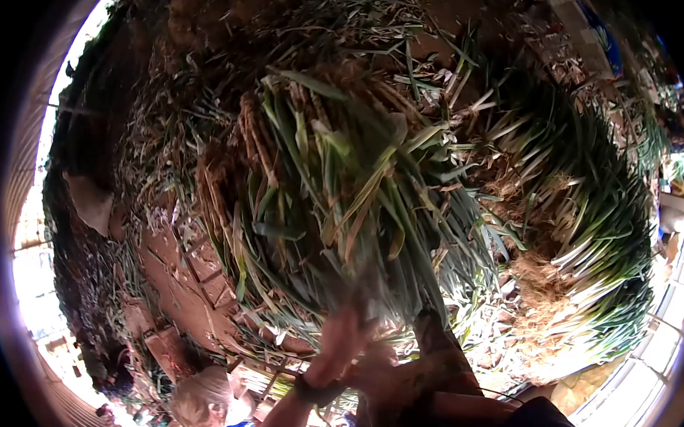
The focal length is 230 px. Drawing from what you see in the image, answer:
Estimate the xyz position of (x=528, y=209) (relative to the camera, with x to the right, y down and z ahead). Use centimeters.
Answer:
(89.9, -2.8, 84.5)

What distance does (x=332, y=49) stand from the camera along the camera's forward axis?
1.11m

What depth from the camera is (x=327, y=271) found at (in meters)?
0.74

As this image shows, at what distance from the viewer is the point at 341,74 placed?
2.417ft

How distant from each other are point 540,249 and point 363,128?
0.97 metres

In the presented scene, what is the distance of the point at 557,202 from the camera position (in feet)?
2.41

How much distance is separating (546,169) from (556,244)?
375 millimetres

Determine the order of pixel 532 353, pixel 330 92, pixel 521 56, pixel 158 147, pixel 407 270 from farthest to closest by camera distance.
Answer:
1. pixel 158 147
2. pixel 521 56
3. pixel 532 353
4. pixel 330 92
5. pixel 407 270

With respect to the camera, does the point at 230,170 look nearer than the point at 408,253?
No

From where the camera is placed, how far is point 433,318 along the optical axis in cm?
62.7

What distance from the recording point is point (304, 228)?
0.73m

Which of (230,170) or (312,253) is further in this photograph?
(230,170)

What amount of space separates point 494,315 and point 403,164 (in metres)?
1.12

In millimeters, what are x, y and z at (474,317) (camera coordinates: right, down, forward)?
(750, 596, 1060)

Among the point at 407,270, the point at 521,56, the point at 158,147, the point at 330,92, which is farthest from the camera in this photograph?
the point at 158,147

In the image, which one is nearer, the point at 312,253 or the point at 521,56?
the point at 312,253

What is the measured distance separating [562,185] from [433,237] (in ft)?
2.60

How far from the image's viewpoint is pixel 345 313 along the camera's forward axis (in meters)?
0.40

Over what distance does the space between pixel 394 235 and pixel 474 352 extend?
1166 mm

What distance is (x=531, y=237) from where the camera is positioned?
0.82 meters

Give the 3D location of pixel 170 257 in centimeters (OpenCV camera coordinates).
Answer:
(-135.8, 32.4, 141.8)

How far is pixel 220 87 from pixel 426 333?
5.588 feet

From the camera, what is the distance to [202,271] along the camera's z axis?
139.4 centimetres
